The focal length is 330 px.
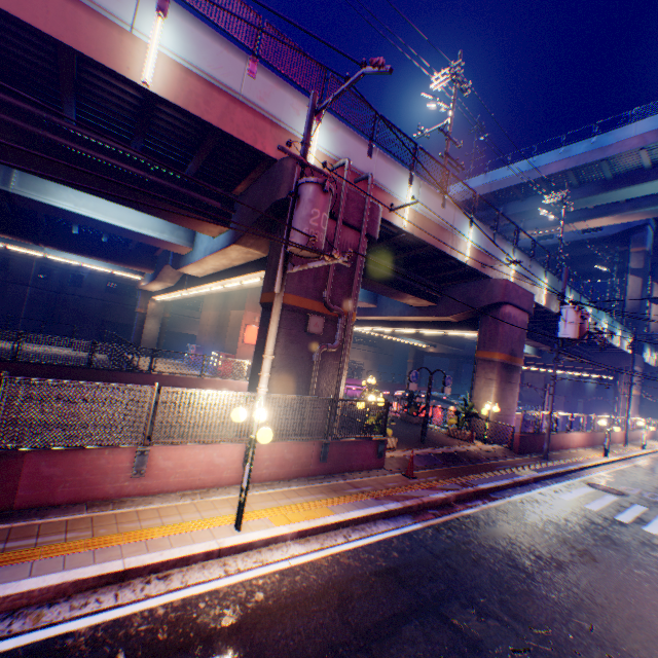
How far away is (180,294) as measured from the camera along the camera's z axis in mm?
26562

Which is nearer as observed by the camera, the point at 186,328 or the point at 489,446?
the point at 489,446

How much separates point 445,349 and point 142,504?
5551 centimetres

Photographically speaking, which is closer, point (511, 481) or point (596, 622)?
point (596, 622)

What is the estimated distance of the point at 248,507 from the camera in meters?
6.92

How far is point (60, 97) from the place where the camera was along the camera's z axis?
939 cm

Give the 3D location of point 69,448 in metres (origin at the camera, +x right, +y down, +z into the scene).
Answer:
(-4.68, 2.16, 5.93)

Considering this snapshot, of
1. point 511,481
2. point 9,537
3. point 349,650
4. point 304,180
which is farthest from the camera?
point 511,481

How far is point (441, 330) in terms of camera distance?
2281 cm

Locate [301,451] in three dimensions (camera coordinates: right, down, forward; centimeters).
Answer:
(-74, 332, 890)

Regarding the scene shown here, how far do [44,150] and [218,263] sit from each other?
7397mm

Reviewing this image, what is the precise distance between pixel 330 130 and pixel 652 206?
38.8m

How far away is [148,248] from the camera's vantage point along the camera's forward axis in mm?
25781

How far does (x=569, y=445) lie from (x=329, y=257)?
75.1 feet

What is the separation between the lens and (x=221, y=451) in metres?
7.58

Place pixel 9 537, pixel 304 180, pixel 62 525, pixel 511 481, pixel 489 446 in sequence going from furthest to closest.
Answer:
pixel 489 446, pixel 511 481, pixel 304 180, pixel 62 525, pixel 9 537

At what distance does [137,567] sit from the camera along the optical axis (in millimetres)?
4738

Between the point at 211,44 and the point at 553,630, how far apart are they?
14.9 m

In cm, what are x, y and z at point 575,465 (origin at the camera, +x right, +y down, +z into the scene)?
(1229, 680, 1642)

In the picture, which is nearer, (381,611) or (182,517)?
(381,611)

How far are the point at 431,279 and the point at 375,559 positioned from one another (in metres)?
17.8

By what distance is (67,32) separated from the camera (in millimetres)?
7375

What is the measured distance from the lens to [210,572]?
16.8 ft
